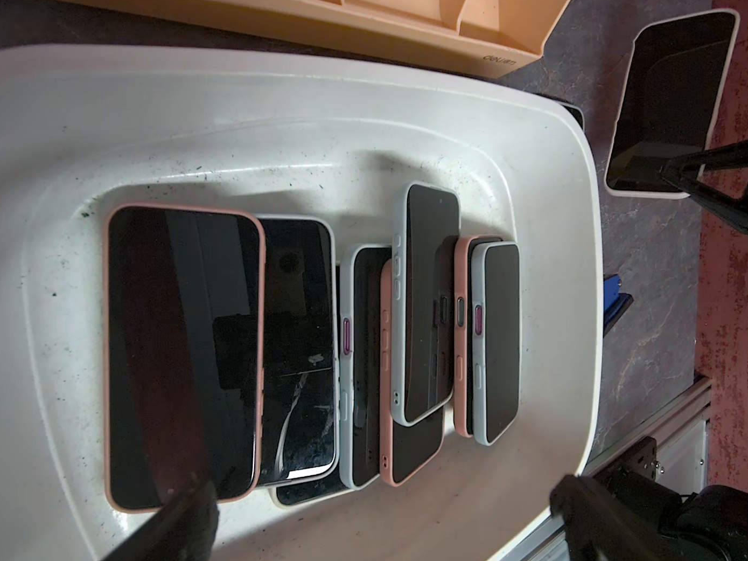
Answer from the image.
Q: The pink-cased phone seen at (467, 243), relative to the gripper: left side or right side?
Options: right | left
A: right
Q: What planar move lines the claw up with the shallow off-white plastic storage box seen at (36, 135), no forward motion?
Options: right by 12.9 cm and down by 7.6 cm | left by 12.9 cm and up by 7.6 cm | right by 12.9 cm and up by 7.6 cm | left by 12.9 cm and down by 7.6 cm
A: left by 12.9 cm and up by 7.6 cm
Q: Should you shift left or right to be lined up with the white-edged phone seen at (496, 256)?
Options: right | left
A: right
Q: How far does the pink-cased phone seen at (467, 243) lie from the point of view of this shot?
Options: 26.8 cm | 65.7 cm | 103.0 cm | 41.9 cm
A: 26.8 cm
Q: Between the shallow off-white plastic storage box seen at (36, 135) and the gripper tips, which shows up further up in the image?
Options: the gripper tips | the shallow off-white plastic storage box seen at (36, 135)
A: the shallow off-white plastic storage box seen at (36, 135)
